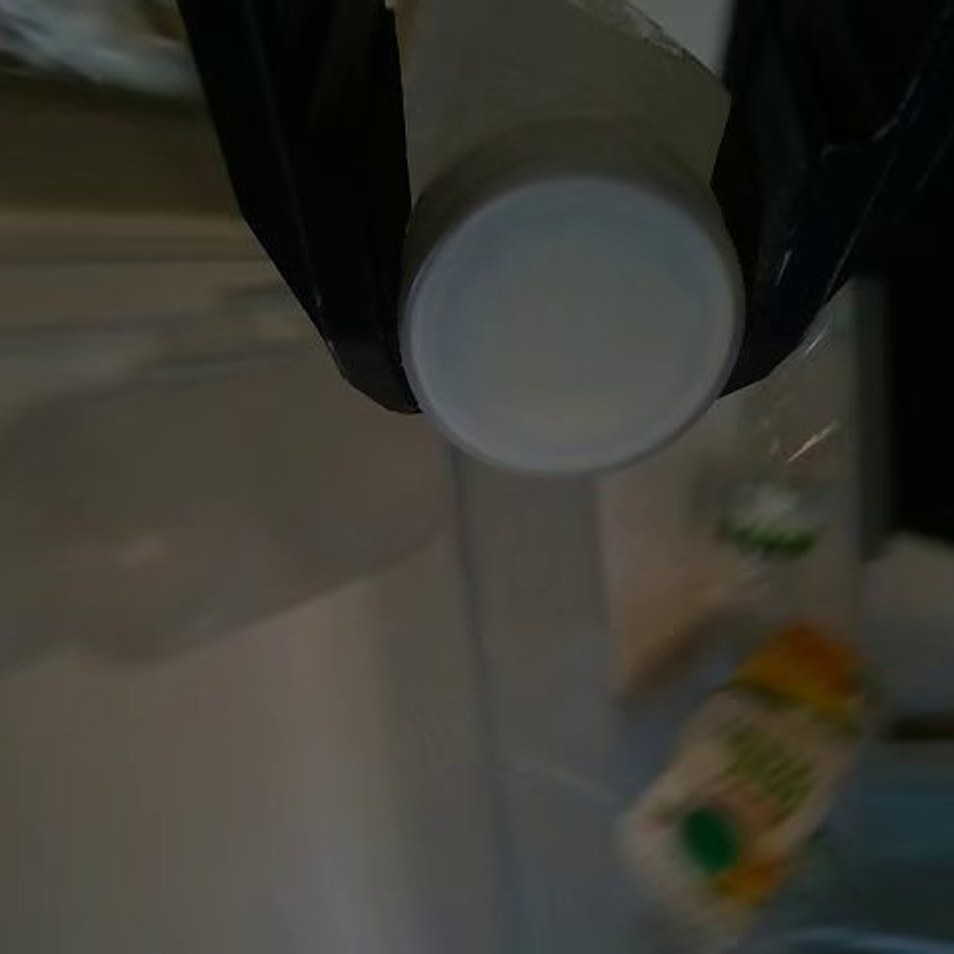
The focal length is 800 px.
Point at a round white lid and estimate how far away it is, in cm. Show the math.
Position in the image: (573, 313)
Opposite edges: (402, 324), (740, 324)
Apparent span = 740 - 402 = 338 px
True span ≈ 3.2 cm
Depth = focal length × true span / apparent span = 800 × 3.2 / 338 = 7.6 cm
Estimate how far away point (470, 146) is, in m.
0.078
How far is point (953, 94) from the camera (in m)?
0.062
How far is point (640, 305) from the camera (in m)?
0.075
